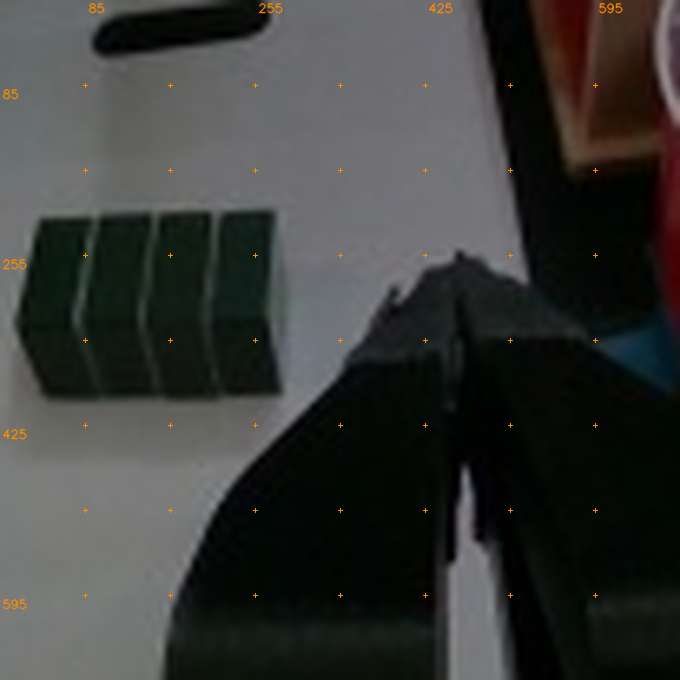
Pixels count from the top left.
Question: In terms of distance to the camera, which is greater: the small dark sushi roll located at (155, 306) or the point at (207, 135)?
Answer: the point at (207, 135)

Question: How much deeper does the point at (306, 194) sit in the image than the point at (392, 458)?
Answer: 13.6 inches

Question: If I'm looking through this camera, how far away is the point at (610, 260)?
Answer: 16.1 inches

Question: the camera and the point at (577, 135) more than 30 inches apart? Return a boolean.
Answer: false

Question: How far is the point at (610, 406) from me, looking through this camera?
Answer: 3.8 inches

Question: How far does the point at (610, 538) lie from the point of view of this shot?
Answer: 3.1 inches

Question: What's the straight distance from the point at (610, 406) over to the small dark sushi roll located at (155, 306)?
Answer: 11.3 inches

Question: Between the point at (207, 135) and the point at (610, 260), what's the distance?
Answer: 7.0 inches

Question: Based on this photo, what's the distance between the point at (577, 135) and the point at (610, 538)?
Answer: 14.3 inches

